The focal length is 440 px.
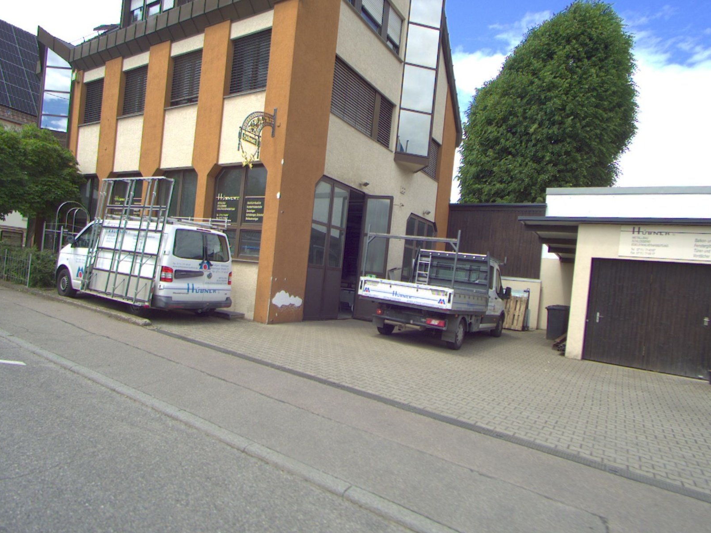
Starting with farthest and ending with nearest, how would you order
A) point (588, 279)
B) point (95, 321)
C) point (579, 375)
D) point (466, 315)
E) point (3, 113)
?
point (3, 113)
point (588, 279)
point (466, 315)
point (579, 375)
point (95, 321)

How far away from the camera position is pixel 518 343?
1254 centimetres

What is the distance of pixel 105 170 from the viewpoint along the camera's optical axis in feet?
45.3

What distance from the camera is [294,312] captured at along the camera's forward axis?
10580mm

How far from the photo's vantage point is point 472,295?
980cm

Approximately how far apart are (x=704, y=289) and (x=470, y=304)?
519cm

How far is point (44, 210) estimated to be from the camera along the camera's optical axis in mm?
12739

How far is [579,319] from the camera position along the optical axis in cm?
1110

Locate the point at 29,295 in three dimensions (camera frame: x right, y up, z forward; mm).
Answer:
(-7528, -632, 9739)

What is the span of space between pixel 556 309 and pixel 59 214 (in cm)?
1554

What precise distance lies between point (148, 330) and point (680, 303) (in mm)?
11343

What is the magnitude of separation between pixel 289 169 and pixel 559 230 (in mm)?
7145

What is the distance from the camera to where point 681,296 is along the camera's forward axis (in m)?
10.3

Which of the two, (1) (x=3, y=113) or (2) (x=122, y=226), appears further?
(1) (x=3, y=113)

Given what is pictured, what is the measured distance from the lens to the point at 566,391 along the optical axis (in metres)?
7.25

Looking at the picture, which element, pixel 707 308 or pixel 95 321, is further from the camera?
pixel 707 308

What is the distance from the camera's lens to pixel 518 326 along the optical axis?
15.3 meters

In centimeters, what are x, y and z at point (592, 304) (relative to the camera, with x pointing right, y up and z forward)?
(586, -91, 1117)

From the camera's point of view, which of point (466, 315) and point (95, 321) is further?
point (466, 315)

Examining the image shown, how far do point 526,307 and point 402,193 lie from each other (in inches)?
227

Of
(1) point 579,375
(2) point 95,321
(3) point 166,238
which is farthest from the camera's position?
(1) point 579,375

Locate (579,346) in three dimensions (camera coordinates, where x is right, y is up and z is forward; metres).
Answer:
(5.51, -1.91, 11.04)

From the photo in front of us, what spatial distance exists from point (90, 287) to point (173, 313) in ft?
5.80
